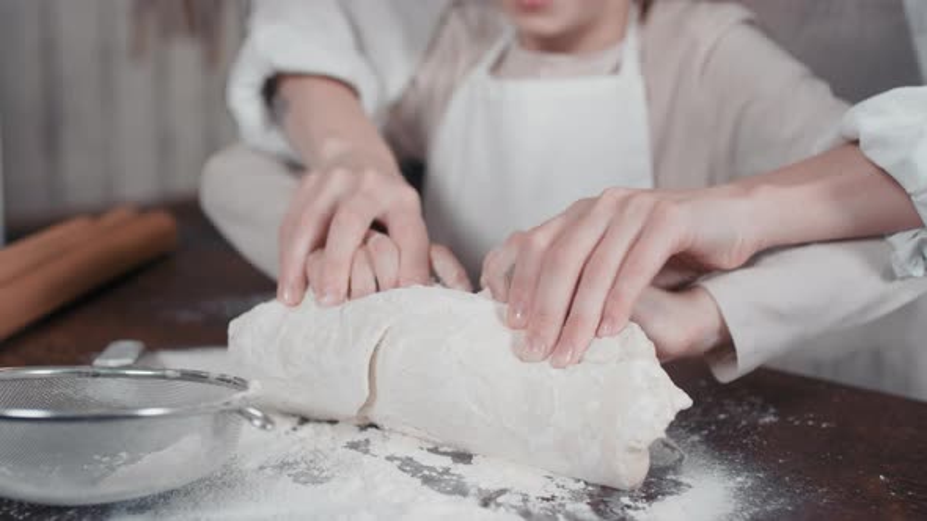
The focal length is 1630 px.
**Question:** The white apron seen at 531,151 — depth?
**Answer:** 1.57 m

